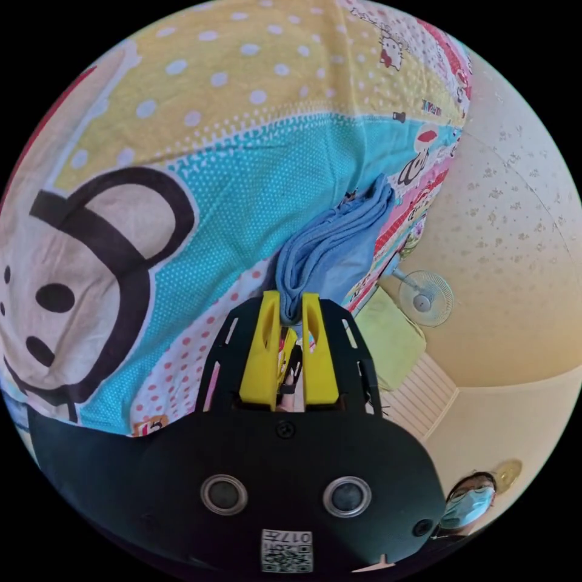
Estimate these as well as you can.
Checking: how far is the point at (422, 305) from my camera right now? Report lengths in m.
~1.014 metres.
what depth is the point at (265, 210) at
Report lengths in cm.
~10.1 centimetres.
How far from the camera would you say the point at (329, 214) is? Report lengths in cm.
~16.5 centimetres.
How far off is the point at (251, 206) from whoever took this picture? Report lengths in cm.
~9.1 centimetres.
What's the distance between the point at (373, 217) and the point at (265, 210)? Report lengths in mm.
~143 millimetres.
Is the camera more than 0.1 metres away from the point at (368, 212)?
Yep.
